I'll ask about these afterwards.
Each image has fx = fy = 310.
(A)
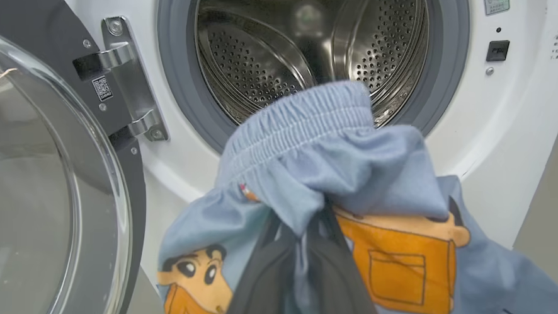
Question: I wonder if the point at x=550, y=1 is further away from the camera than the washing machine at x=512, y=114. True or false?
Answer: False

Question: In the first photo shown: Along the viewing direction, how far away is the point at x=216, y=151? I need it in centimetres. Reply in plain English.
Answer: That's 37.8 centimeters.

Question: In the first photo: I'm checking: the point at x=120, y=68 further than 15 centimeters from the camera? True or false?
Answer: True

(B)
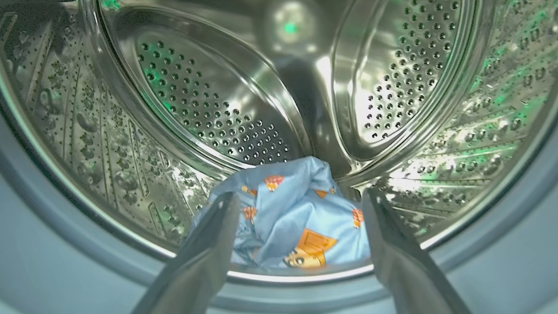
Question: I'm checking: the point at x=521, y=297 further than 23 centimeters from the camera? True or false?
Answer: False

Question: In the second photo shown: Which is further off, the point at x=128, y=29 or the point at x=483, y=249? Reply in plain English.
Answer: The farther one is the point at x=128, y=29.

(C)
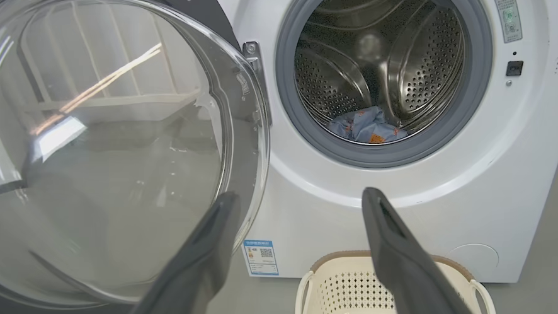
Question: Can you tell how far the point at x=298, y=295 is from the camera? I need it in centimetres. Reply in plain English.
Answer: The camera is 47.5 centimeters from the point at x=298, y=295.

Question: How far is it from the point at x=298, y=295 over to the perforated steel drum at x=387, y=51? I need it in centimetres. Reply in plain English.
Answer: Just about 57.8 centimeters.

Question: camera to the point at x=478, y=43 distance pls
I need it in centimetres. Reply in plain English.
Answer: The point at x=478, y=43 sits about 39.0 centimeters away.

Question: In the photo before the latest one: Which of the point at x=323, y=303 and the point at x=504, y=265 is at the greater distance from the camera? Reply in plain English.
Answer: The point at x=323, y=303.

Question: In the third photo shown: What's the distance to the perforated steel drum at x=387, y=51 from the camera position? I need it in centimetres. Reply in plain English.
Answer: The perforated steel drum at x=387, y=51 sits about 71.8 centimeters away.

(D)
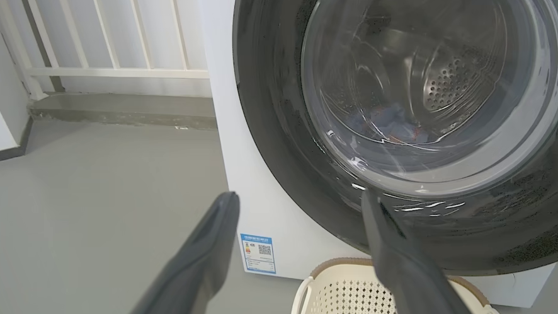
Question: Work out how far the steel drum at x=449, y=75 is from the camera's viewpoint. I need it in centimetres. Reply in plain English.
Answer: I'd estimate 38.6 centimeters.

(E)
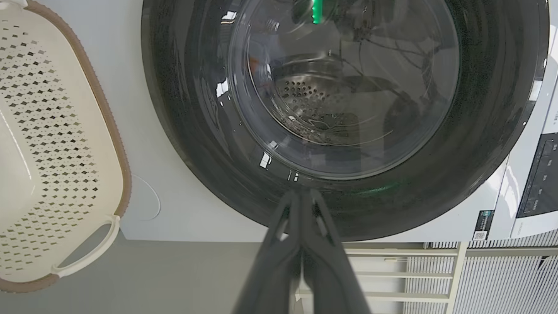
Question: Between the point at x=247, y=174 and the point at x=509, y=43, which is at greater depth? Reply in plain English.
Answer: That would be the point at x=247, y=174.

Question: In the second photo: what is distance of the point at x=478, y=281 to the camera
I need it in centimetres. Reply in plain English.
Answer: 16.1 centimeters from the camera.

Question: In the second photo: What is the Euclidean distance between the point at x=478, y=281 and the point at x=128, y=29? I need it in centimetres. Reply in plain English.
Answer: Roughly 38.5 centimeters in a straight line.

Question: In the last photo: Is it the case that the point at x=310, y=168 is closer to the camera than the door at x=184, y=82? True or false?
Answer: False

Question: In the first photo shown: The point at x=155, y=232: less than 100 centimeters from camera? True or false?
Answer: True

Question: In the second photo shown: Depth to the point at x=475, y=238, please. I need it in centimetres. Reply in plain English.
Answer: Roughly 17.6 centimeters from the viewpoint.

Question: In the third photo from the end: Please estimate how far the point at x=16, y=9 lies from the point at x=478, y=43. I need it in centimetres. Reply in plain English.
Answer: Straight line: 48.6 centimeters.

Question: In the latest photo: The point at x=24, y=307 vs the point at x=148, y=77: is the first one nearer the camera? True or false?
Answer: False

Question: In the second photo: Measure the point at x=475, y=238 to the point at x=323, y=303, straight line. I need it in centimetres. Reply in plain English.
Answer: The distance is about 10.3 centimeters.

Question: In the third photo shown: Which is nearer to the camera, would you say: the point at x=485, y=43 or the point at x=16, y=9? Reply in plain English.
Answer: The point at x=16, y=9 is nearer the lens.

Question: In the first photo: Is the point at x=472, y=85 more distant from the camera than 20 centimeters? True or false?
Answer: True

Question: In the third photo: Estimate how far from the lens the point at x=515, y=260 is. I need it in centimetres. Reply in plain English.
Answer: Roughly 52.9 centimeters from the viewpoint.

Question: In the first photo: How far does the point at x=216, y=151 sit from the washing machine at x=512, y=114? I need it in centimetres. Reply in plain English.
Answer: I get 34.2 centimeters.

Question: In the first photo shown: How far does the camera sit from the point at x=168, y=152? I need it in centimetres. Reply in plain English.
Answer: Maybe 37.7 centimeters.

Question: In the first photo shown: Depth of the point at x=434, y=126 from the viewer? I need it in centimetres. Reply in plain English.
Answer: The point at x=434, y=126 sits about 34.4 centimeters away.

